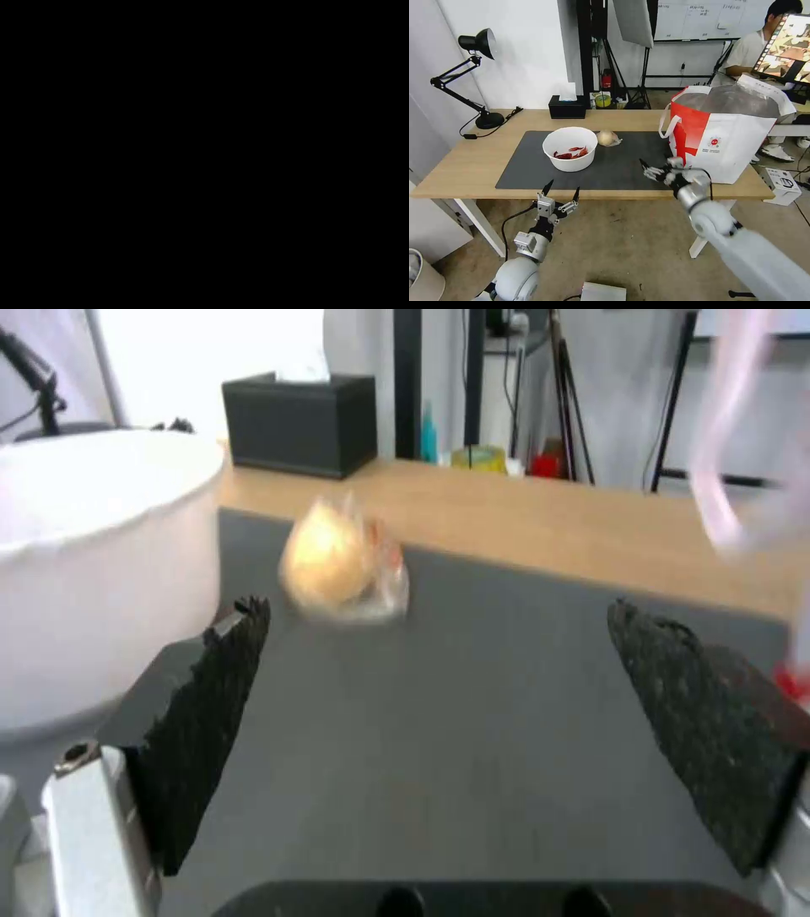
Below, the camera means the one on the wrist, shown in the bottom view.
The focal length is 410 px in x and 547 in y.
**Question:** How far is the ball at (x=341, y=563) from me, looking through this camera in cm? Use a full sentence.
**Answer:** The distance from the camera to the ball at (x=341, y=563) is 33.7 cm.

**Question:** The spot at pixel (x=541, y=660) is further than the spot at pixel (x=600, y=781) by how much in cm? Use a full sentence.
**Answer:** Along the optical axis, the spot at pixel (x=541, y=660) lies beyond the spot at pixel (x=600, y=781) by 7.6 cm.

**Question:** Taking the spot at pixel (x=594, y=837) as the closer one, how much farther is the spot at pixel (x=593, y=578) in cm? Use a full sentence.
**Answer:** From the viewpoint, the spot at pixel (x=593, y=578) is farther than the spot at pixel (x=594, y=837) by approximately 18.3 cm.

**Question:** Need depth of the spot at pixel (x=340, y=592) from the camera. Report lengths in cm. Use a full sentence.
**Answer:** The range from the camera to the spot at pixel (x=340, y=592) is 33.8 cm.

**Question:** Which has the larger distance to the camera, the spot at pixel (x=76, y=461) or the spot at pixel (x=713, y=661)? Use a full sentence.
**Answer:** For the spot at pixel (x=76, y=461) versus the spot at pixel (x=713, y=661), the deeper object is the spot at pixel (x=76, y=461).

